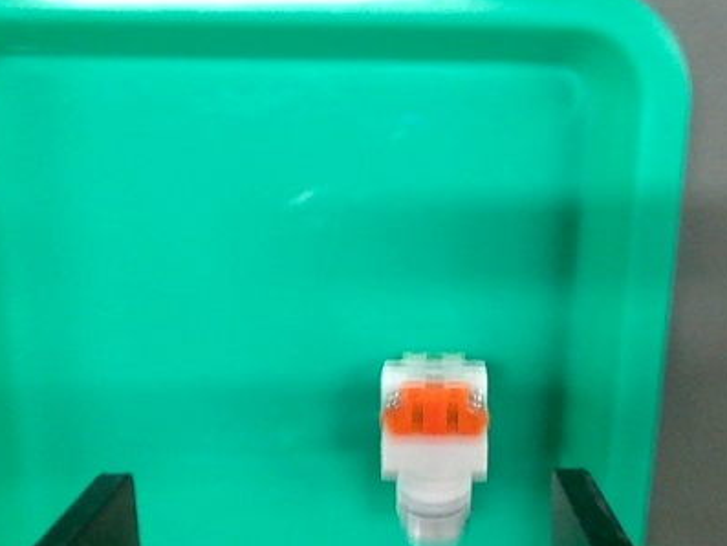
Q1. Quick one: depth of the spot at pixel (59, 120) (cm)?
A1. About 25.5 centimeters.

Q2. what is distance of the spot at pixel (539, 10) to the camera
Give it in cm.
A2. Its depth is about 20.8 centimeters.

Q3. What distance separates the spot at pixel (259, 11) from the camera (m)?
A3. Around 0.219 meters.

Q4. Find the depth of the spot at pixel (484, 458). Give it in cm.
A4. Close to 24.4 centimeters.

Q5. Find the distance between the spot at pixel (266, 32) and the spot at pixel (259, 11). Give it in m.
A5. Looks like 0.009 meters.

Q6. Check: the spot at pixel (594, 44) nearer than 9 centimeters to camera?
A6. No

